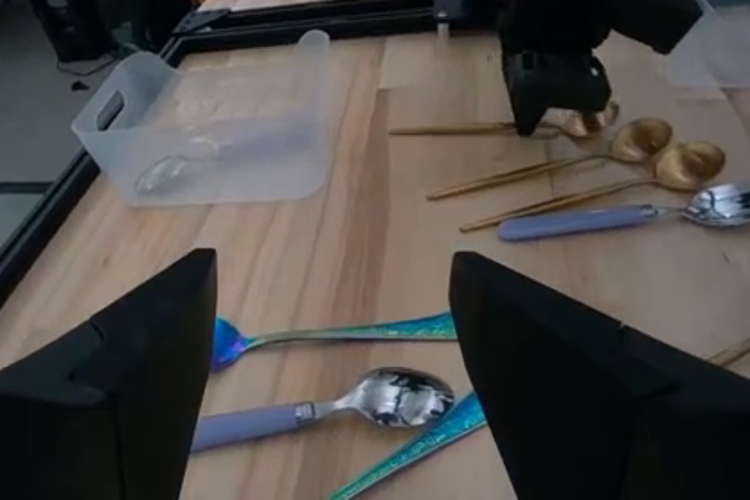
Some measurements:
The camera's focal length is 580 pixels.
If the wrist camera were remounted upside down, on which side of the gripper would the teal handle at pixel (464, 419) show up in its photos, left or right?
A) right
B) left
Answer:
B
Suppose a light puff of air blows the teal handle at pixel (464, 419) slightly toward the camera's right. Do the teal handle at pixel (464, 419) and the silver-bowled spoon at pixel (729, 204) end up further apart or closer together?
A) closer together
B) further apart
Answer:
A
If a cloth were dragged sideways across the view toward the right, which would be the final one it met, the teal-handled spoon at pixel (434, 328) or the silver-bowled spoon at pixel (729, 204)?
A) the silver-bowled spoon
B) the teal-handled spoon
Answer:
A
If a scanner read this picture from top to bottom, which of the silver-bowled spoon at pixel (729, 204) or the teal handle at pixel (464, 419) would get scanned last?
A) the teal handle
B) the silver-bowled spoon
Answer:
A
